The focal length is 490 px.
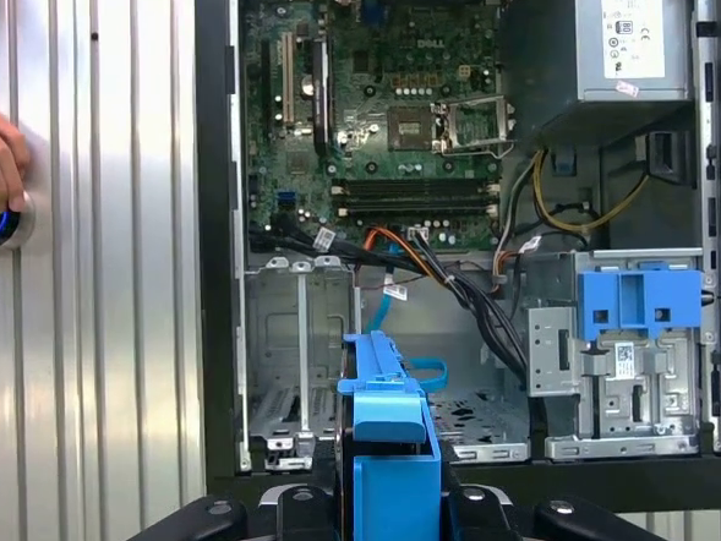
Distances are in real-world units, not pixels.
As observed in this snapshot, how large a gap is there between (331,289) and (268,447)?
0.19 m

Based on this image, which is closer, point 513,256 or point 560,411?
point 560,411

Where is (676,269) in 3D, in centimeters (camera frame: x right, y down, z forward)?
(21.6, 0.0, 33.3)

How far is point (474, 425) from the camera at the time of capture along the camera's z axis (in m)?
0.40

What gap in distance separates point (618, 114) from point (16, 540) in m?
0.66

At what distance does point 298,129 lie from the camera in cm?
46.8

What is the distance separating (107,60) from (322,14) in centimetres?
22.1

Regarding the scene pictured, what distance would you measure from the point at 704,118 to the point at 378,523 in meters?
0.35

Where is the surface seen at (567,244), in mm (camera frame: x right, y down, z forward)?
(201, -25, 474)

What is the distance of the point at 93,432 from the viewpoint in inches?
18.48

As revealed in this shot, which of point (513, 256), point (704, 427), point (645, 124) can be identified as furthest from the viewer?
point (513, 256)

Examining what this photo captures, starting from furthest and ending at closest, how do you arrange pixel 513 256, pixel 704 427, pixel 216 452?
pixel 513 256, pixel 704 427, pixel 216 452

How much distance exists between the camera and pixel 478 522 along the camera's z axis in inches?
4.12

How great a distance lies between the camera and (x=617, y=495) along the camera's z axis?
32.3cm

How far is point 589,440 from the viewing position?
328 mm

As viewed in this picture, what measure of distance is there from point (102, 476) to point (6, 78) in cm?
40.9

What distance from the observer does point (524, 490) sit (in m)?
0.32

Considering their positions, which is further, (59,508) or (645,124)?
(59,508)

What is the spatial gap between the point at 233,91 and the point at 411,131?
0.21 metres

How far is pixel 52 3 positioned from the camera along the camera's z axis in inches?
18.82

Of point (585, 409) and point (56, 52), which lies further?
point (56, 52)

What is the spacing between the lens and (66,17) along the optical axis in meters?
0.48

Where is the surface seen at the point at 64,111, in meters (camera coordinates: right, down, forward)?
(-0.297, -0.159, 0.476)
